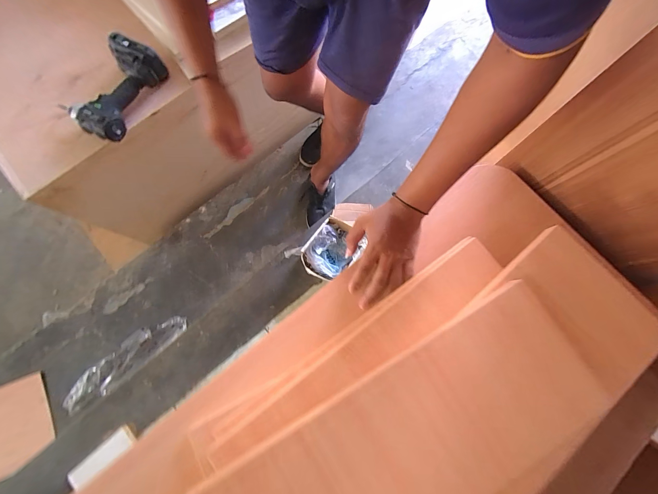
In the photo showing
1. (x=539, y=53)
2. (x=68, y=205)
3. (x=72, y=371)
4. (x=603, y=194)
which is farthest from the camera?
(x=72, y=371)

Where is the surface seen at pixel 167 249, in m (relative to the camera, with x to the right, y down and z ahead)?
(-0.596, 0.011, 1.065)

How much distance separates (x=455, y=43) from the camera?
1.245 m

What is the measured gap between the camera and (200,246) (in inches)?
41.76

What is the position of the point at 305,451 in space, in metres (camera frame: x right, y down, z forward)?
(-0.022, 0.187, 0.264)

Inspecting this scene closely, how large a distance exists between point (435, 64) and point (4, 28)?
1389 millimetres

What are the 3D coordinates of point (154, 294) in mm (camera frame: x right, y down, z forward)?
(-622, 167, 1024)

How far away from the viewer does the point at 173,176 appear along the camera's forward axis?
0.964 meters

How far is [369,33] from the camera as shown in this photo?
0.473m

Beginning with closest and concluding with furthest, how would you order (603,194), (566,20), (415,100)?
(566,20), (603,194), (415,100)

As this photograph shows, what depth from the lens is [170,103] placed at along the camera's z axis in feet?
2.508

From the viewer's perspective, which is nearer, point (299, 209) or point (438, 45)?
point (299, 209)

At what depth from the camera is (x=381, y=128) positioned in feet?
4.028

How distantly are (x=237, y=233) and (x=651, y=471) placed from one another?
1235 mm

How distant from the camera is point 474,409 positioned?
0.894 feet

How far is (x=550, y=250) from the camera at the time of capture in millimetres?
332

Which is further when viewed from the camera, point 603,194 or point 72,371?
point 72,371

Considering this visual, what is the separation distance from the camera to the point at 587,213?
0.435 metres

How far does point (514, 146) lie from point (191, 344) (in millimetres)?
850

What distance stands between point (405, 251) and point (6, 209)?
177.1cm

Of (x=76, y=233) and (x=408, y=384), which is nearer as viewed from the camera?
(x=408, y=384)

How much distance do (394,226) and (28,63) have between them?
1022 mm

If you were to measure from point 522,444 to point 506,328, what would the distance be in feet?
0.339
